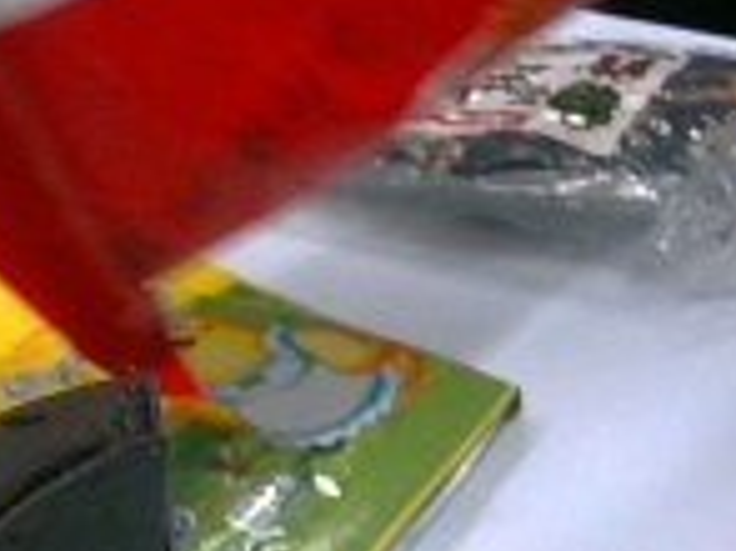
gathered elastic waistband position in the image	no gathered elastic waistband in this image
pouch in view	yes
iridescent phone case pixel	not in view
